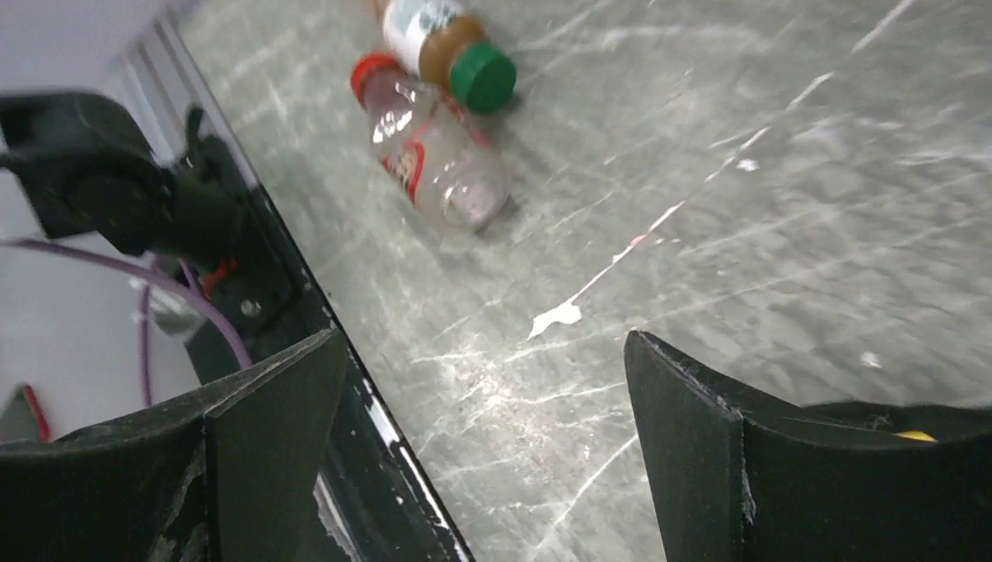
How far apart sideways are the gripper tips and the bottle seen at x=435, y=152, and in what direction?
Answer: From here, 3.3 cm to the left.
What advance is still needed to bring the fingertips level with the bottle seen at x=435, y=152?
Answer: Close to 15.1 cm.
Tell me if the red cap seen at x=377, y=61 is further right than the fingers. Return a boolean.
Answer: false
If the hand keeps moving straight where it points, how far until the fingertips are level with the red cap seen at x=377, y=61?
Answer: Looks like 25.3 cm.
